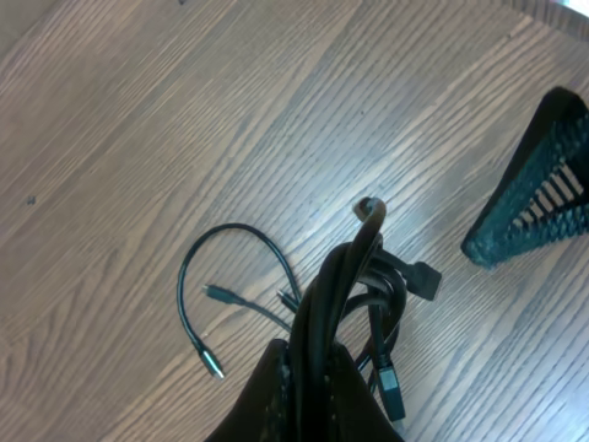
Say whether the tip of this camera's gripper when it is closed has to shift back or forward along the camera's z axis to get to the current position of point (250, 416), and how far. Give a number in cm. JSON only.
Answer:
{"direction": "back", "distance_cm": 3.4}

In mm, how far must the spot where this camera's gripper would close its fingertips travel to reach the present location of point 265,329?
273

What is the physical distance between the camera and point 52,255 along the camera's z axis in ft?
1.334

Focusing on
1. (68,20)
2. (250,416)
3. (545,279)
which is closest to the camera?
(250,416)

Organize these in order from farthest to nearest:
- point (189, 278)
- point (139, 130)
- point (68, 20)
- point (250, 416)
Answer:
point (68, 20) > point (139, 130) > point (189, 278) > point (250, 416)

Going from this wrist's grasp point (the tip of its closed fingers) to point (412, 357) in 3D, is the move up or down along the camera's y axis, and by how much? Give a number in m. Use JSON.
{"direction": "down", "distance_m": 0.083}

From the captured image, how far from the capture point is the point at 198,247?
0.380 metres

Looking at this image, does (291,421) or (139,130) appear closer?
(291,421)

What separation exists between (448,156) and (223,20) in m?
0.262

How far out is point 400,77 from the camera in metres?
0.367

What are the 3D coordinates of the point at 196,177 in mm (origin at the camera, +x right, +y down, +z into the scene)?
(-93, -42, 390)

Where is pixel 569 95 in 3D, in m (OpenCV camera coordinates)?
(0.106, -0.048, 0.147)

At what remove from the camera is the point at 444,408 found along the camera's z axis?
0.324m

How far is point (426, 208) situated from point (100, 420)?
356 millimetres

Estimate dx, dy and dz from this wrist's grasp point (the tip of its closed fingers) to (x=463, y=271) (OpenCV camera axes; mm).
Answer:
(141, 10, 240)

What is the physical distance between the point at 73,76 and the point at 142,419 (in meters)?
0.351

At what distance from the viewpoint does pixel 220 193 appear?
384 mm

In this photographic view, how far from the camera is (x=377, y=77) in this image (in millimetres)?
371

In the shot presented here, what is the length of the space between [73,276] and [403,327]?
0.318m

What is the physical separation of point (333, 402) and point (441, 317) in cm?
29.6

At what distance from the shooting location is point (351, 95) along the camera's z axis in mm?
373

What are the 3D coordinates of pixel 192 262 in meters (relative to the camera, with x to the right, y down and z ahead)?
(-0.095, 0.039, 0.380)

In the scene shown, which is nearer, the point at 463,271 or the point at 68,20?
the point at 463,271

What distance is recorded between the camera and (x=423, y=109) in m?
0.359

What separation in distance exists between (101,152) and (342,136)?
0.244 metres

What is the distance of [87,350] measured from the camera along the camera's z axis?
38.7cm

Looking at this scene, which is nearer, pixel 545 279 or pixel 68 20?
pixel 545 279
